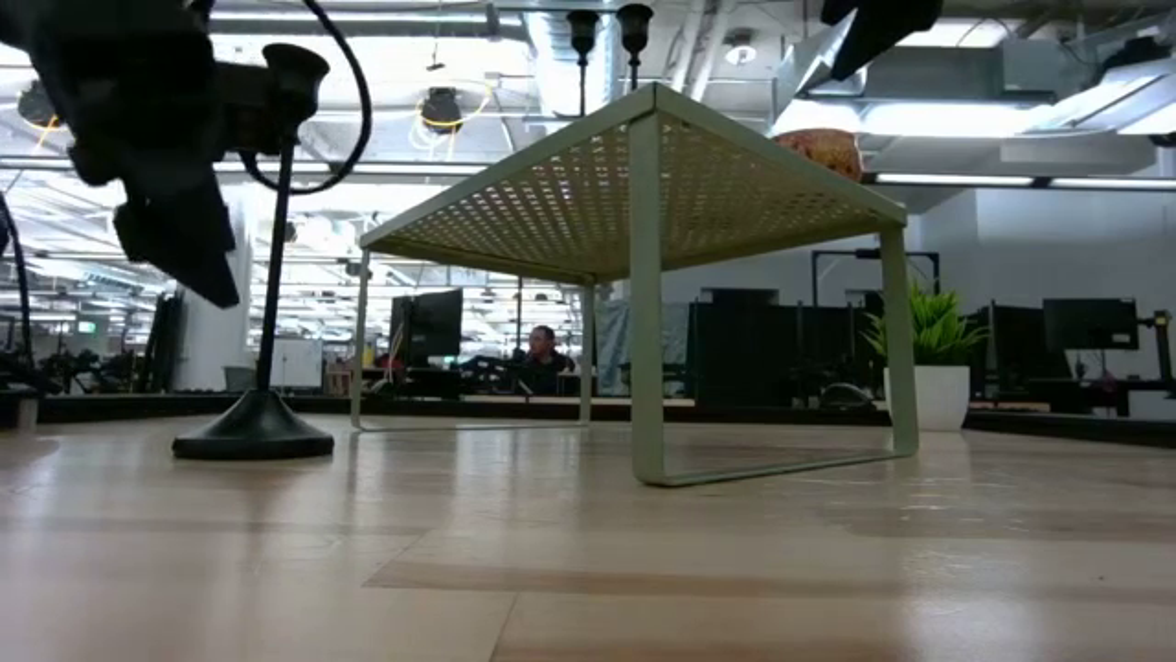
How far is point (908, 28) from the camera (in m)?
0.442
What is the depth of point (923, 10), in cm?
43.5
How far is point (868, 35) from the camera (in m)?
0.446
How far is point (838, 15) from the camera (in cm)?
37.5
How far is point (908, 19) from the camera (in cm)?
43.7
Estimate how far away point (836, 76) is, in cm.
45.1
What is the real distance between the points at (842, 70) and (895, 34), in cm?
4.3
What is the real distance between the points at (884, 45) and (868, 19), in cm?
2.5
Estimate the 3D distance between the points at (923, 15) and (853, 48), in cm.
5.1
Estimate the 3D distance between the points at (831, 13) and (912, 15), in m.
0.107
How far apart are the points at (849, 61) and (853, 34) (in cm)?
2.2
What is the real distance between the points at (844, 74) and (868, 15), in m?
0.047
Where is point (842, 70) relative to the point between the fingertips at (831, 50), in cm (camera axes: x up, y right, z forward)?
0.0, 2.1, 3.3
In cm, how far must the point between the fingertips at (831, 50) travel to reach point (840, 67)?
3.9
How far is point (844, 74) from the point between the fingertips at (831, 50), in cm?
3.9
